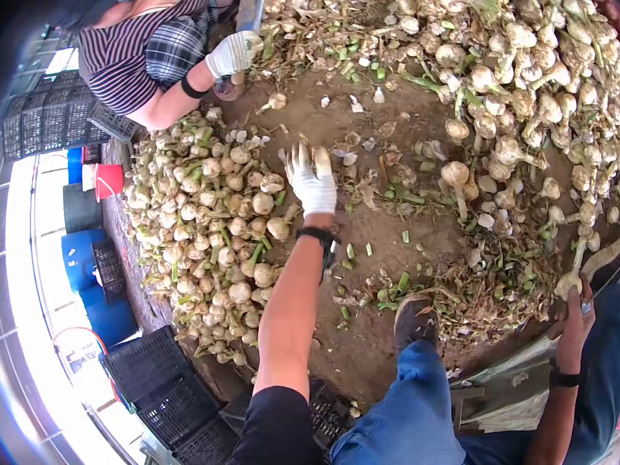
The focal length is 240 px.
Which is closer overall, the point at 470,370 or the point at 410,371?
the point at 410,371

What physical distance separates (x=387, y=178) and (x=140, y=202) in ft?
2.574

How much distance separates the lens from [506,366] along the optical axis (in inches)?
14.90

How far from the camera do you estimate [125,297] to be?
1.670 metres

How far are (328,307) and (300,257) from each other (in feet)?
0.865

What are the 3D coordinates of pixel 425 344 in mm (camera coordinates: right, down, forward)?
(218, 216, 382)

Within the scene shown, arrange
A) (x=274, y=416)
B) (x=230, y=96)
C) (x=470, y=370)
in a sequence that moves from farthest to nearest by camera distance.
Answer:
(x=230, y=96) → (x=470, y=370) → (x=274, y=416)

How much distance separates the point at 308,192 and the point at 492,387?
69.2 centimetres

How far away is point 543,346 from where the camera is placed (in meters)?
0.321

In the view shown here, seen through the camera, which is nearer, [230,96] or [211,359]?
[230,96]

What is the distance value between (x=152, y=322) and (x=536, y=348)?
1.822 m

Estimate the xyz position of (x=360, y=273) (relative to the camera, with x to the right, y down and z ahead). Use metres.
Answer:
(0.114, 0.094, 0.528)

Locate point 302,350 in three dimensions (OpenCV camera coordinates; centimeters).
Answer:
(-1.5, 16.8, 31.4)

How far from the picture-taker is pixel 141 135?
1.038m

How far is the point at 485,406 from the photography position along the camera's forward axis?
0.392m

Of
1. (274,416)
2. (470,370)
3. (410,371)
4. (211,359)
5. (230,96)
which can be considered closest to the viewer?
(274,416)

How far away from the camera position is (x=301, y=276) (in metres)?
0.374

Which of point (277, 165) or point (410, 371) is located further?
point (277, 165)

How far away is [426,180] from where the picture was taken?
42.7cm

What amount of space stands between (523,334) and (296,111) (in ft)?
2.583

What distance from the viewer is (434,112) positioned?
39.4 cm

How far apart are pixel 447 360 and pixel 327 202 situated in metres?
0.490

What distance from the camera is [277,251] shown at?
640mm
